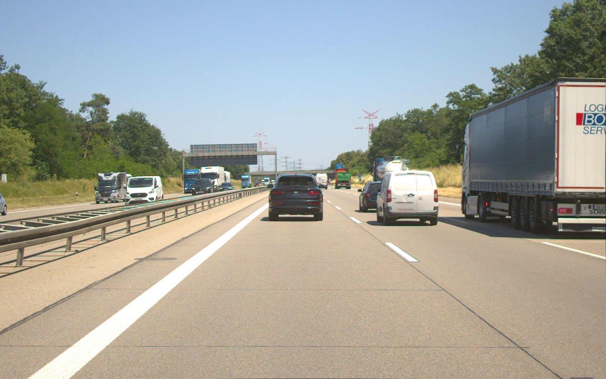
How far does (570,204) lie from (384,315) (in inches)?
613

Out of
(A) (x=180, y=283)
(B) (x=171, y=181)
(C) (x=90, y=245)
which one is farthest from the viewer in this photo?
(B) (x=171, y=181)

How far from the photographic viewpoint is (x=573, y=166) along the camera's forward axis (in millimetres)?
26405

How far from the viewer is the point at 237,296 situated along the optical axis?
1407 cm

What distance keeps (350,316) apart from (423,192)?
22.1 metres

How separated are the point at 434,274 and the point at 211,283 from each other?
3895 mm

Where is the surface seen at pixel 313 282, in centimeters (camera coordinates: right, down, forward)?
(18, 142, 1606)

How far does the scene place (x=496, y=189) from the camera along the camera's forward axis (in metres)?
37.2

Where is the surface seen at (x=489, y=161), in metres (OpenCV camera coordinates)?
(6.73, -0.87, 38.57)

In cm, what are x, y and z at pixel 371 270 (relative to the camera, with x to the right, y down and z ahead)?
(119, 142, 1830)

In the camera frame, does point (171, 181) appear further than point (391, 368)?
Yes

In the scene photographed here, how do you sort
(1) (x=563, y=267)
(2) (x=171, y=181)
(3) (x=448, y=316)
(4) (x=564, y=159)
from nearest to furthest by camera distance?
(3) (x=448, y=316) → (1) (x=563, y=267) → (4) (x=564, y=159) → (2) (x=171, y=181)

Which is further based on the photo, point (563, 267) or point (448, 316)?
point (563, 267)

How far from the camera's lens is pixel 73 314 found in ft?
39.7

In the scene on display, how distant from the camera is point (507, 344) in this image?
10181mm

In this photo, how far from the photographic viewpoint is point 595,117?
26050 millimetres

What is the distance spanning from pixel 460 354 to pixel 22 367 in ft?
12.2

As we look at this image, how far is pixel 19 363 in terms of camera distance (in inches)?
354

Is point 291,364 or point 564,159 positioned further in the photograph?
point 564,159

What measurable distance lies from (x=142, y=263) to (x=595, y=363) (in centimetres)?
1161

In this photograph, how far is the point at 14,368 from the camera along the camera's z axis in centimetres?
875

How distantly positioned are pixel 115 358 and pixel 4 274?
348 inches

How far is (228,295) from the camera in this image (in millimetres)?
14236
